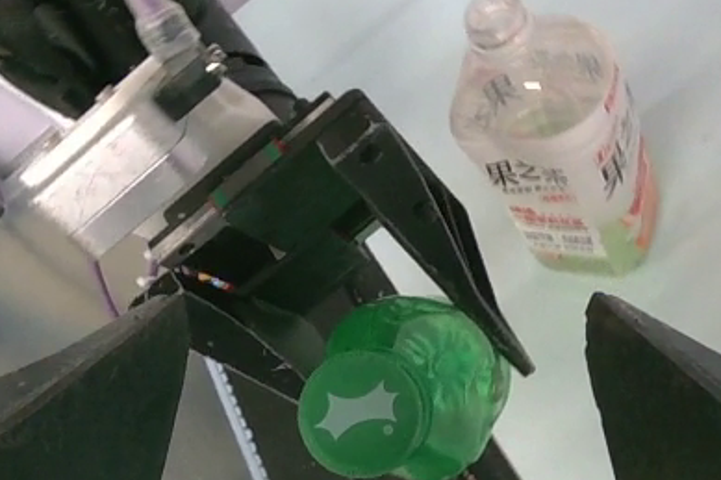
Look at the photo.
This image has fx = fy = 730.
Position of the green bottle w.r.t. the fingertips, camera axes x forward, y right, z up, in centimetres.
[1.7, 0.5, -2.3]
